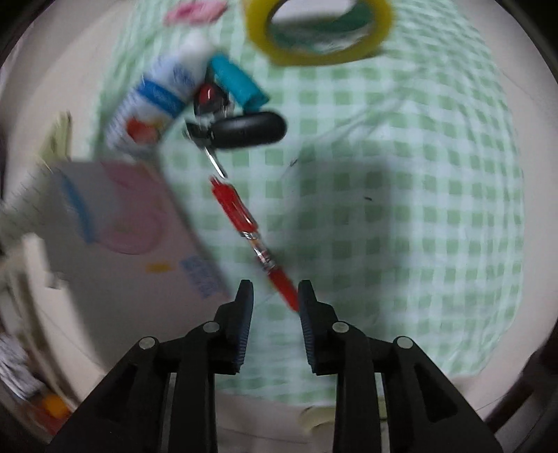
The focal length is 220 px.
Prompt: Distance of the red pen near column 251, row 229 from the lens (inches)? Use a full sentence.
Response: The distance between the lens and the red pen near column 251, row 229 is 6.3 in.

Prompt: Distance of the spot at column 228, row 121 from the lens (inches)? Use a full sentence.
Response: The distance between the lens and the spot at column 228, row 121 is 5.8 in.

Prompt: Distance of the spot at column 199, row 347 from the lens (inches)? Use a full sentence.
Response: The distance between the lens and the spot at column 199, row 347 is 2.5 in.

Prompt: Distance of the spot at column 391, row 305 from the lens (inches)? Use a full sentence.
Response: The distance between the lens and the spot at column 391, row 305 is 5.8 in.

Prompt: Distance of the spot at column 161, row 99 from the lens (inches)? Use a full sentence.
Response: The distance between the lens and the spot at column 161, row 99 is 5.2 in.

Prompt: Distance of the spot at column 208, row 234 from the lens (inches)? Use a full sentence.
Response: The distance between the lens and the spot at column 208, row 234 is 6.7 in.

